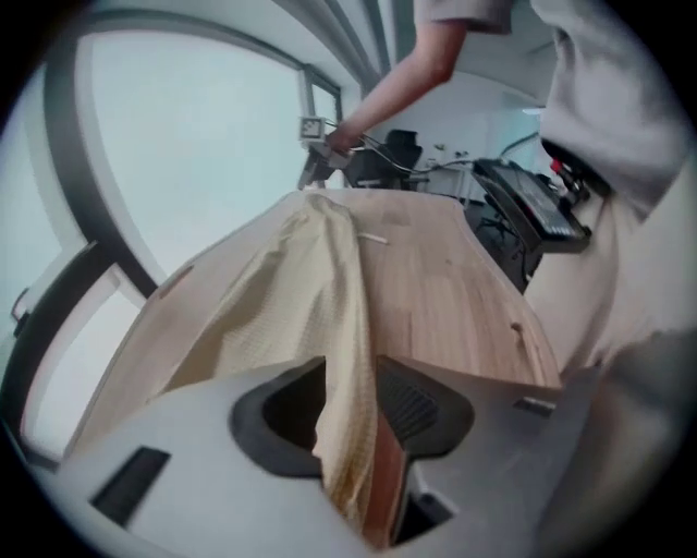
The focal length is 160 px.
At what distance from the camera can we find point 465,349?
167 millimetres

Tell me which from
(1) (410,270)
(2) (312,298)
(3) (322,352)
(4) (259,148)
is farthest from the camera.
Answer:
(4) (259,148)

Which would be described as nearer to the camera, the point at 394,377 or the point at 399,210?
the point at 394,377

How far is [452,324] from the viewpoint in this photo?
0.638 feet

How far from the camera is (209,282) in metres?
0.275

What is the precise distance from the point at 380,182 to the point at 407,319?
981 mm

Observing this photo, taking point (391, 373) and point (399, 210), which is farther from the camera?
point (399, 210)

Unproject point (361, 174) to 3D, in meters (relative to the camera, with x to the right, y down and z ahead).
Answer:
(0.119, -1.037, 1.470)

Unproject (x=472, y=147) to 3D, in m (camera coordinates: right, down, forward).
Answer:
(2.185, -2.331, 2.017)

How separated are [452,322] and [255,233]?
49.7 cm

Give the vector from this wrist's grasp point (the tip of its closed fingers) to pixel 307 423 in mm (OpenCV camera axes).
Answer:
(-31, 27, -39)

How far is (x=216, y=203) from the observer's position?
0.649 metres

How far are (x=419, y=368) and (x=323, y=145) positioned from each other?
1.517 feet

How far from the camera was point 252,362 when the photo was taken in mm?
158

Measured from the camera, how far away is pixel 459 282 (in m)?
0.249

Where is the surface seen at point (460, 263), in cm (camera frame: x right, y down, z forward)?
(21.8, -3.0, 28.5)

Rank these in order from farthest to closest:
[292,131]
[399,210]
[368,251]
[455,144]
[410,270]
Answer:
[455,144] → [292,131] → [399,210] → [368,251] → [410,270]

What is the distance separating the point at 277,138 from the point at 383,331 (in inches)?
54.77

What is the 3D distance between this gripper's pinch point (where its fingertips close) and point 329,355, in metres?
0.072

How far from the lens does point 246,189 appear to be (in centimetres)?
80.3

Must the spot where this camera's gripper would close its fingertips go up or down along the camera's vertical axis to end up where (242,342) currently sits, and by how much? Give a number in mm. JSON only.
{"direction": "down", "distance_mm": 29}

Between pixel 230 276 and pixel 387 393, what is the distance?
0.337 meters

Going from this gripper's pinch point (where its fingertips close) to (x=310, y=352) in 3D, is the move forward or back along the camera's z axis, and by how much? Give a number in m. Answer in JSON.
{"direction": "forward", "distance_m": 0.062}

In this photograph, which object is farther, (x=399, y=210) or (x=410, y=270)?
(x=399, y=210)

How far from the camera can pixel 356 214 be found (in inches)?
18.24

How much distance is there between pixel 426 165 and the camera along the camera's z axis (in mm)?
2380

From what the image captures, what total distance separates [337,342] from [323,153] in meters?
0.421
